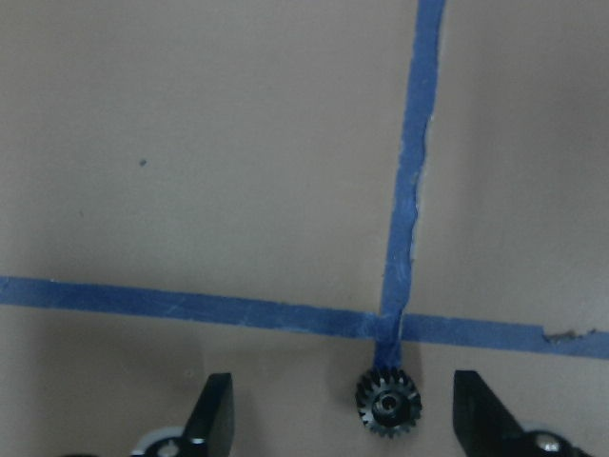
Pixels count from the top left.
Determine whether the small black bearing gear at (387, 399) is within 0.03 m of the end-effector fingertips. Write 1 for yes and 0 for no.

1

